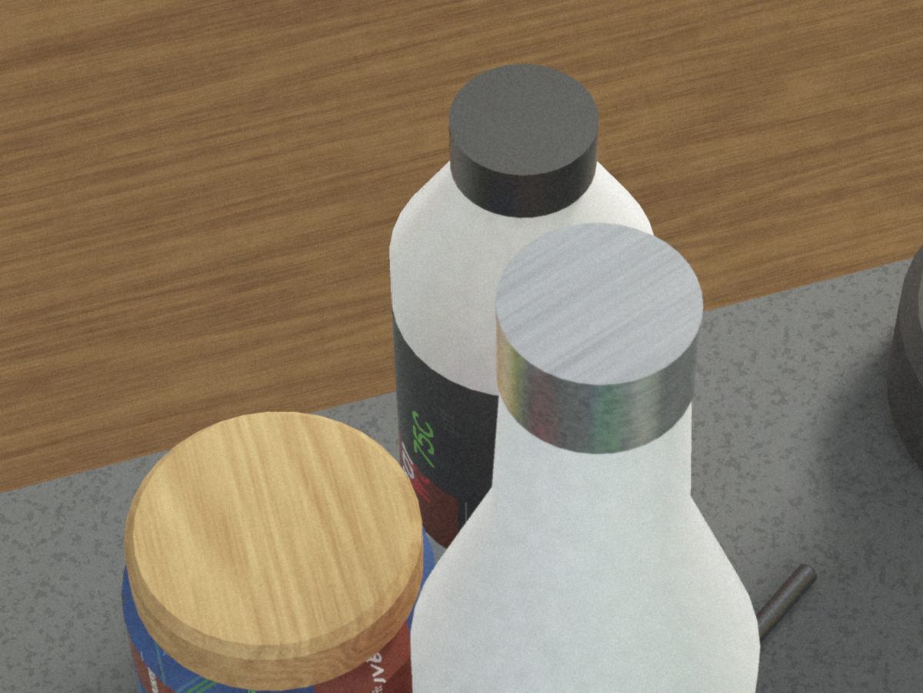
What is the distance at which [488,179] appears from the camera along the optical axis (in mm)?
538

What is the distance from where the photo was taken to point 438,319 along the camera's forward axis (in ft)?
1.846

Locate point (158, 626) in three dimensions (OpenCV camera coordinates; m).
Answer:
(-0.057, 0.052, 0.510)

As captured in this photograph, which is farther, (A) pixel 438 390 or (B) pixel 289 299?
(B) pixel 289 299

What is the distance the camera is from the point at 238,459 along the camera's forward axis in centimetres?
52.8

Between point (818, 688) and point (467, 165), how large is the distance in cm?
16.0

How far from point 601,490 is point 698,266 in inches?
32.43

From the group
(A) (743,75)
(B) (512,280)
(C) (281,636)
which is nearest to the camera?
(B) (512,280)

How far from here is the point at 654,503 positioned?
16.28 inches

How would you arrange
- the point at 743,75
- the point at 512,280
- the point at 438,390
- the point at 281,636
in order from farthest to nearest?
the point at 743,75 → the point at 438,390 → the point at 281,636 → the point at 512,280

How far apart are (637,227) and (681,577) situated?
0.492 ft

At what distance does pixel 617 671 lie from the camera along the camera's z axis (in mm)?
436

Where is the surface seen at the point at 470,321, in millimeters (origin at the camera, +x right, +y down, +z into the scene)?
(2, -5, 559)

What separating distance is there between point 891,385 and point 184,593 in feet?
0.718

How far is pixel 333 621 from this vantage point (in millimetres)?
505

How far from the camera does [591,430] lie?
39.4 cm

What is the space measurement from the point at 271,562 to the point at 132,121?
55.0 centimetres

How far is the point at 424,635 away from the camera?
46.1 cm

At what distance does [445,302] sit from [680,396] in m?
0.168

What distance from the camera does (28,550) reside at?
646 mm

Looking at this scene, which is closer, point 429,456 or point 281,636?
point 281,636

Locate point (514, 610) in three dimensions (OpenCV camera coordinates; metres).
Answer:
(0.008, 0.042, 0.434)

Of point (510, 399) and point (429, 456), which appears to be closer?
point (510, 399)
